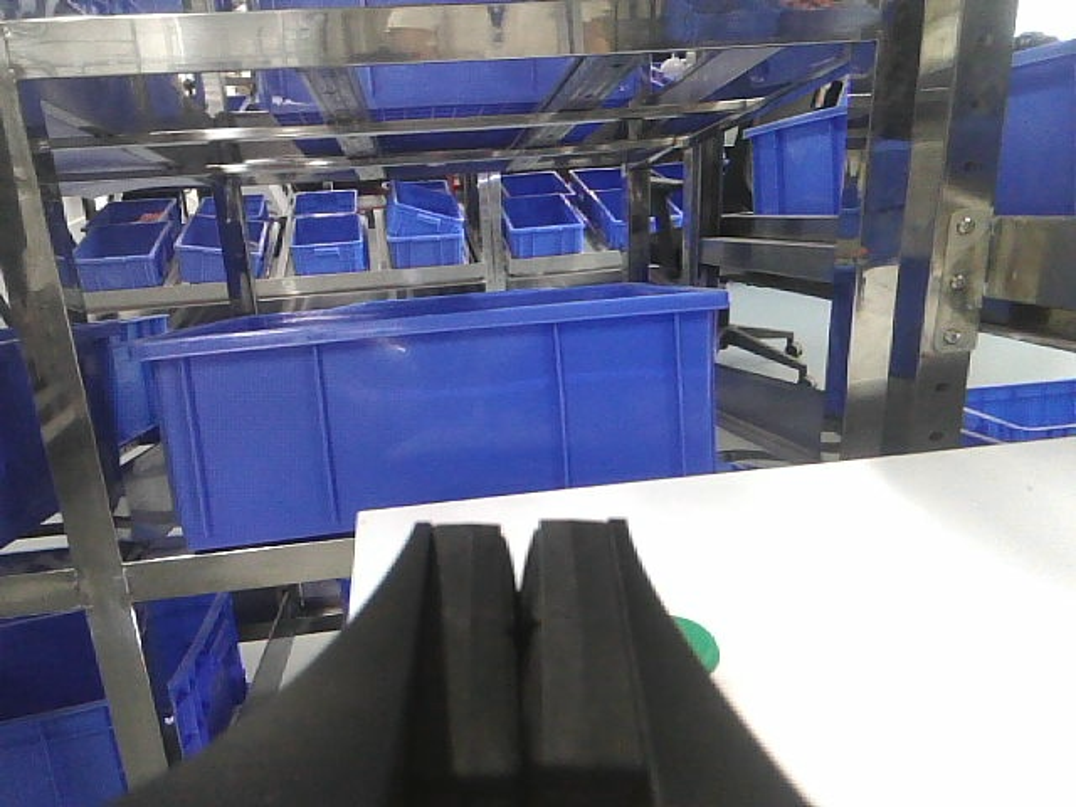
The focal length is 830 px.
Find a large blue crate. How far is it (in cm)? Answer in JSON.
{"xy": [439, 406], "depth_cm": 65.9}
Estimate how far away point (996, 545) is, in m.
0.516
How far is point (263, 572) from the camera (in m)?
0.670
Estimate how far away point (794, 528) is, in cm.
54.6
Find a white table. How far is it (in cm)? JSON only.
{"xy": [875, 589], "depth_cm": 47.8}
